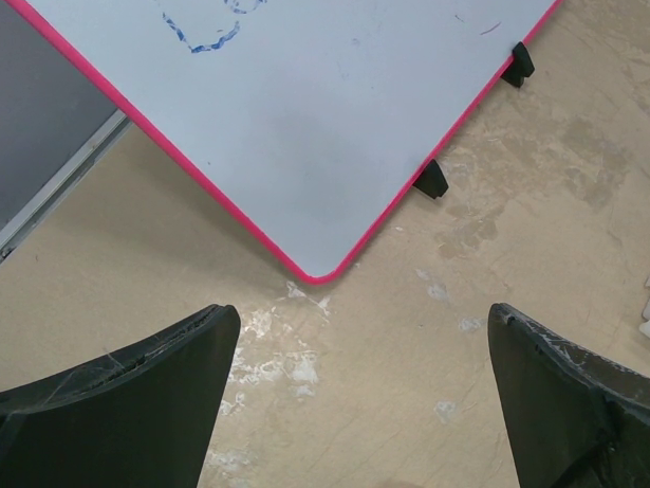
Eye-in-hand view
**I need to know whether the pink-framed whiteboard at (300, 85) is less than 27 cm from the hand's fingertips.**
yes

